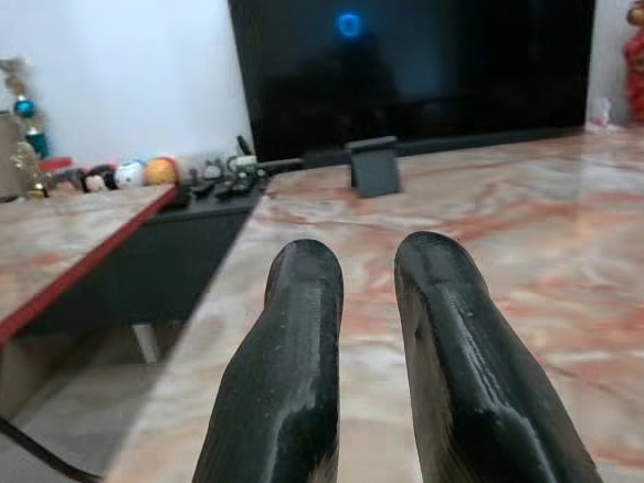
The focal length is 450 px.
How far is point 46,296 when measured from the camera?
0.513 metres

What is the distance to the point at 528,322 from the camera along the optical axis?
1.054 ft

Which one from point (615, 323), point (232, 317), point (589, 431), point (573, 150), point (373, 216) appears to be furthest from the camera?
point (573, 150)

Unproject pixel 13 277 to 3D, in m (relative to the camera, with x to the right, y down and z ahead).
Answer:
(-0.381, 0.045, 0.558)

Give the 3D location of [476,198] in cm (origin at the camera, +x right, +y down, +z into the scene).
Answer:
(20.9, -5.8, 59.1)

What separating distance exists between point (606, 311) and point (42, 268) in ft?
2.052

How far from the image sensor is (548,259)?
0.403 metres

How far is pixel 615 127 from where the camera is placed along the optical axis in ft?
4.558

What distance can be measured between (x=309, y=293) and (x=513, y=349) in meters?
0.034

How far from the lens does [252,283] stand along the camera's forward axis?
1.464 ft

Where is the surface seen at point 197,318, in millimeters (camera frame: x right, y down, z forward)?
(-110, 69, 396)

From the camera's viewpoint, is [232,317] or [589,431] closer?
[589,431]

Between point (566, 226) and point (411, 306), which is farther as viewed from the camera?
point (566, 226)

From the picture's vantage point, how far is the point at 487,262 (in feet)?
1.365

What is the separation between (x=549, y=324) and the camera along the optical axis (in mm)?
315

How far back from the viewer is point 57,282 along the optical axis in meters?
0.538

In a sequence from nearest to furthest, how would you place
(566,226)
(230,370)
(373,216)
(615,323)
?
(230,370)
(615,323)
(566,226)
(373,216)

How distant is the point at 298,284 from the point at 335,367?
0.020m

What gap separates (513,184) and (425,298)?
612 mm

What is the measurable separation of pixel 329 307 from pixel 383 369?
237 mm

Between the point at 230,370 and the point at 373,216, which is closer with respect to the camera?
the point at 230,370

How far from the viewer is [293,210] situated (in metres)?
0.656

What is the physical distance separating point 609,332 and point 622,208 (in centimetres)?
25.8
